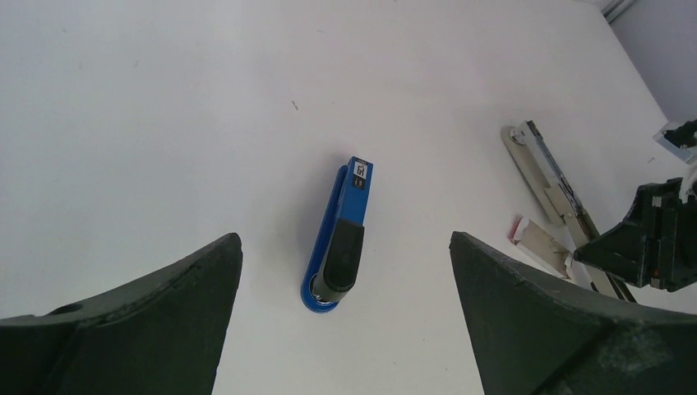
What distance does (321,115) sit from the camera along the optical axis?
0.405 meters

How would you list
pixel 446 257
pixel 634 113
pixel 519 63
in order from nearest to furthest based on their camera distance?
pixel 446 257, pixel 519 63, pixel 634 113

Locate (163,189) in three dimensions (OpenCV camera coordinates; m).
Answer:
(-0.169, -0.010, 0.316)

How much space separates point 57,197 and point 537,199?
0.518 metres

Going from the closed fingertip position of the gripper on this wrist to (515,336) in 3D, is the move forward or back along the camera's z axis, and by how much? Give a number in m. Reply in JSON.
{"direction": "back", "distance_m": 0.057}

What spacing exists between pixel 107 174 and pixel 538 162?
1.576 feet

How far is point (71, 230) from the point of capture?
280 mm

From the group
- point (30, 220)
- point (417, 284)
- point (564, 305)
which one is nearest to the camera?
point (564, 305)

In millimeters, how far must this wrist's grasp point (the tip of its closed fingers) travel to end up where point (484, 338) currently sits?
64

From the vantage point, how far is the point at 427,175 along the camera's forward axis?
419 mm

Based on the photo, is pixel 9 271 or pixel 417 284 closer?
pixel 9 271

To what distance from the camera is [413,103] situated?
460 millimetres

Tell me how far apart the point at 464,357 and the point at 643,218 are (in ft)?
0.720

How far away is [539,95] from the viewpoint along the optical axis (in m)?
0.557

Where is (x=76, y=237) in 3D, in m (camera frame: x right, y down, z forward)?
(-0.219, 0.029, 0.280)

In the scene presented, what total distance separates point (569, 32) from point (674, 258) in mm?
530

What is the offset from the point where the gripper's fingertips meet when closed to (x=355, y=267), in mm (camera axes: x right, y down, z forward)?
(5, 36, 133)

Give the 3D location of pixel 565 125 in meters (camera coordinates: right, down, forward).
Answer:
(0.332, -0.116, 0.547)

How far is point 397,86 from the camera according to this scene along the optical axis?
46.3 cm

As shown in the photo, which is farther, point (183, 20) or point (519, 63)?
point (519, 63)

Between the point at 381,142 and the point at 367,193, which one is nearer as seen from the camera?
the point at 367,193

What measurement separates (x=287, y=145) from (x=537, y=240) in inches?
12.48

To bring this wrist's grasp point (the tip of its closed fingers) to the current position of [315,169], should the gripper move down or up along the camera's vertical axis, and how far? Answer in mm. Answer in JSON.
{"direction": "up", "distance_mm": 49}

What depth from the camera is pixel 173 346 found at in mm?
91

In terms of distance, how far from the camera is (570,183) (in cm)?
49.4

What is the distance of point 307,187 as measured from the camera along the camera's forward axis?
0.363 metres

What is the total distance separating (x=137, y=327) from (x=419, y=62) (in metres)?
0.495
